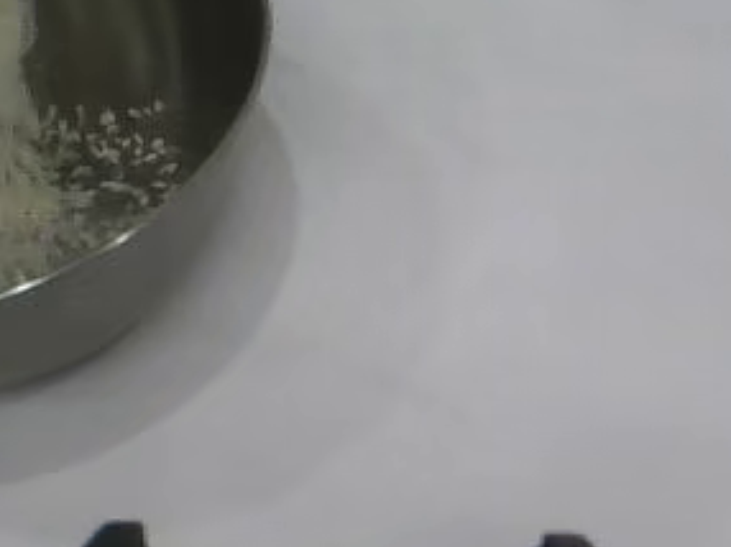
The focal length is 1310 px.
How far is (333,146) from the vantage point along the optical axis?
1.409ft

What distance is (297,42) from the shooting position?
0.462 metres

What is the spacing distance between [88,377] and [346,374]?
0.242 ft

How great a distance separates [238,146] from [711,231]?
0.499ft

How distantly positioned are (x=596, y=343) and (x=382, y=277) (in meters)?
0.067

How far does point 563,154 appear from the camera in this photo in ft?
1.392

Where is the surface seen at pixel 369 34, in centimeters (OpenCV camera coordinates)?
(0.1, -8.5, 46.3)

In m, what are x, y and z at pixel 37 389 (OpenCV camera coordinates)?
(-0.093, 0.033, 0.371)

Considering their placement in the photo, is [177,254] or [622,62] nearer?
[177,254]

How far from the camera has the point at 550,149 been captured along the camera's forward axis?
1.398 ft

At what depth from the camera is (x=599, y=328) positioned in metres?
0.380

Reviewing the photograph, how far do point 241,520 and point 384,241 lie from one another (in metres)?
0.103

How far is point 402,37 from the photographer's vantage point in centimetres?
46.2

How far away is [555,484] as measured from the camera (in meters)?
0.348

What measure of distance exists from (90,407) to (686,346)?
0.170 meters

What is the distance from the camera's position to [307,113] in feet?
1.441

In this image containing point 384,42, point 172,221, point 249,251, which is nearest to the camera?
point 172,221

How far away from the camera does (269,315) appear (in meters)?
0.386

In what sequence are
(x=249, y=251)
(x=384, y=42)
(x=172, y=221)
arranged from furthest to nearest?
(x=384, y=42) > (x=249, y=251) > (x=172, y=221)

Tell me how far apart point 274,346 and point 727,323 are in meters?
0.131

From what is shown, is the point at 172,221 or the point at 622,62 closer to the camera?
the point at 172,221

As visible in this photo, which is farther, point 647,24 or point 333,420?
point 647,24

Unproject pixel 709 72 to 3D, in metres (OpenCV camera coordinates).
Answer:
(0.116, -0.068, 0.447)
